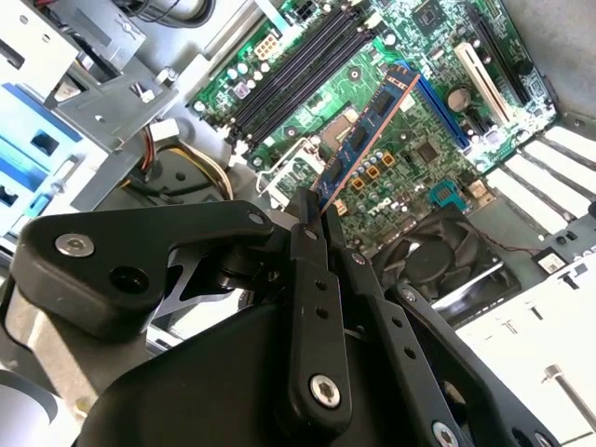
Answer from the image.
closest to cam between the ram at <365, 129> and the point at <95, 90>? Going with the ram at <365, 129>.
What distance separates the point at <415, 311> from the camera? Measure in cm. Somewhere near 10.7 centimetres.
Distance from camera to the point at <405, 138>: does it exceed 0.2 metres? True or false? true
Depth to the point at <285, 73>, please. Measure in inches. Roughly 12.2 inches.
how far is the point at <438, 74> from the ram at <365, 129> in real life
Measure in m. Around 0.221 metres, point to point.
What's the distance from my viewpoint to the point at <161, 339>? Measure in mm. 262 millimetres or so.
